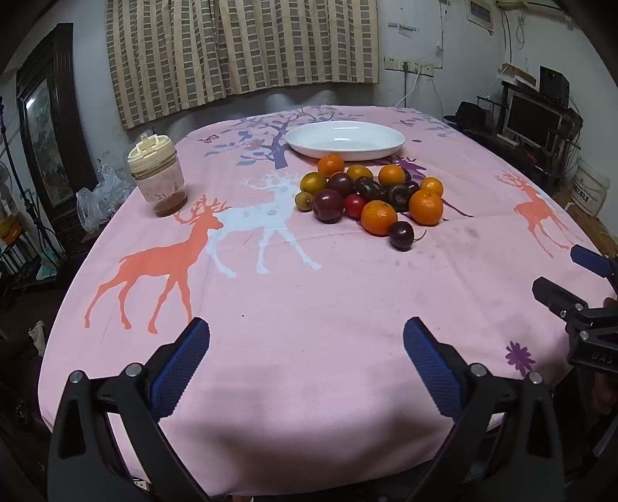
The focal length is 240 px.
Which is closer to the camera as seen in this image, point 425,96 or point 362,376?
point 362,376

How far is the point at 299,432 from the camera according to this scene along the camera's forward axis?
12.5 centimetres

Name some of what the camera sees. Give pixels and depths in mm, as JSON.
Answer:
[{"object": "white plate", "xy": [344, 141], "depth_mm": 498}, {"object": "desk", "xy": [309, 294], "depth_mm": 213}]

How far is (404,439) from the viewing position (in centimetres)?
11.1

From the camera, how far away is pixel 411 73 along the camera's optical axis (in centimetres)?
100.4

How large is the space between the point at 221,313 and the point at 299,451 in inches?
5.37

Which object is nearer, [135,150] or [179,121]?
[135,150]

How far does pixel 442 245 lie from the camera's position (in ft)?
0.789

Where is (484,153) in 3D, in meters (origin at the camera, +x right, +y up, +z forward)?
(0.458, 0.258, 0.442)

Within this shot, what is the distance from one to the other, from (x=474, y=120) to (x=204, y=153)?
4.613 ft

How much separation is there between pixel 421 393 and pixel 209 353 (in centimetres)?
16.8

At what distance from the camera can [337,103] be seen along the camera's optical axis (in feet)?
3.712

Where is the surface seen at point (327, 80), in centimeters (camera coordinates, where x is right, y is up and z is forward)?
(11.2, 90.2, 99.3)

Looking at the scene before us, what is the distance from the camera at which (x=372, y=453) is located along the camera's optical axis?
10.8 cm

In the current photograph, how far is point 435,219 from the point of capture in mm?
259

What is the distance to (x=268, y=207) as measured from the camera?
323 millimetres

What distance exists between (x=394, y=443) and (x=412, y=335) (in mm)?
87

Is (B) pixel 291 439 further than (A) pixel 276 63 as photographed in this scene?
No
